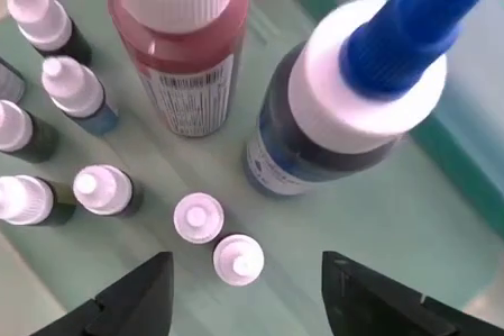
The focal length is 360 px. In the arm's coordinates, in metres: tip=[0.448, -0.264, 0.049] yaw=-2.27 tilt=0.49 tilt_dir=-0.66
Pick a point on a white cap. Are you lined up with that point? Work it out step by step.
White cap: at (200, 209)
Going straight down, the gripper lands at: (249, 264)
Gap right in the image ~ -0.017 m
Gap up in the image ~ 0.019 m
Image right, in the arm's axes = (cos(yaw), sin(yaw)) = (cos(-2.27), sin(-2.27)) = (-0.644, -0.765)
Image up, in the arm's axes = (-sin(yaw), cos(yaw)) = (0.765, -0.644)
Move = gap right * image right + gap up * image up = -0.017 * (-0.644, -0.765) + 0.019 * (0.765, -0.644) = (0.025, 0.001) m
New position = tip + move = (0.448, -0.264) + (0.025, 0.001) = (0.473, -0.263) m
Distance to move = sqrt(0.025**2 + 0.001**2) = 0.025 m
Lined up (within 0.02 m)? 0.025 >= 0.02, so no
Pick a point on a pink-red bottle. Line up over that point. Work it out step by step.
Pink-red bottle: at (182, 34)
Going straight down, the gripper lands at: (249, 264)
Gap right in the image ~ -0.018 m
Gap up in the image ~ 0.054 m
Image right, in the arm's axes = (cos(yaw), sin(yaw)) = (cos(-2.27), sin(-2.27)) = (-0.644, -0.765)
Image up, in the arm's axes = (-sin(yaw), cos(yaw)) = (0.765, -0.644)
Move = gap right * image right + gap up * image up = -0.018 * (-0.644, -0.765) + 0.054 * (0.765, -0.644) = (0.053, -0.021) m
New position = tip + move = (0.448, -0.264) + (0.053, -0.021) = (0.501, -0.285) m
Distance to move = sqrt(0.053**2 + (-0.021)**2) = 0.057 m
Lined up to begin with (within 0.02 m)? 0.057 >= 0.02, so no
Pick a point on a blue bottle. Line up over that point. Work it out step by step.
Blue bottle: at (357, 84)
Going straight down, the gripper lands at: (249, 264)
Gap right in the image ~ 0.016 m
Gap up in the image ~ 0.035 m
Image right, in the arm's axes = (cos(yaw), sin(yaw)) = (cos(-2.27), sin(-2.27)) = (-0.644, -0.765)
Image up, in the arm's axes = (-sin(yaw), cos(yaw)) = (0.765, -0.644)
Move = gap right * image right + gap up * image up = 0.016 * (-0.644, -0.765) + 0.035 * (0.765, -0.644) = (0.016, -0.035) m
New position = tip + move = (0.448, -0.264) + (0.016, -0.035) = (0.464, -0.299) m
Distance to move = sqrt(0.016**2 + (-0.035)**2) = 0.038 m
Lined up to begin with (within 0.02 m)? 0.038 >= 0.02, so no
